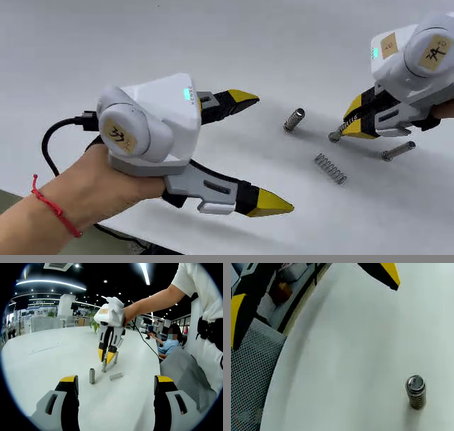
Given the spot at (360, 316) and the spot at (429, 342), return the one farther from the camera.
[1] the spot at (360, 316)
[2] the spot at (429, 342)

[1]

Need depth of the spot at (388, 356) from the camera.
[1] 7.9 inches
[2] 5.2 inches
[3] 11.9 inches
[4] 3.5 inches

[1]

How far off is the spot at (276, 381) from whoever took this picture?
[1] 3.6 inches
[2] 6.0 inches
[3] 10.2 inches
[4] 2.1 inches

[3]

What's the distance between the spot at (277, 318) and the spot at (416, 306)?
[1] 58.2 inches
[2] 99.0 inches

[1]

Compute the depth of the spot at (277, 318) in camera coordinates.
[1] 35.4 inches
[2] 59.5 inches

[2]

